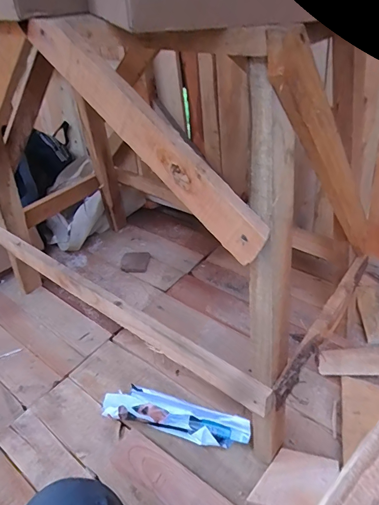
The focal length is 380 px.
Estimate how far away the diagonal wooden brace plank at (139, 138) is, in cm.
43.3
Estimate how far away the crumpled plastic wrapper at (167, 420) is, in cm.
67.5
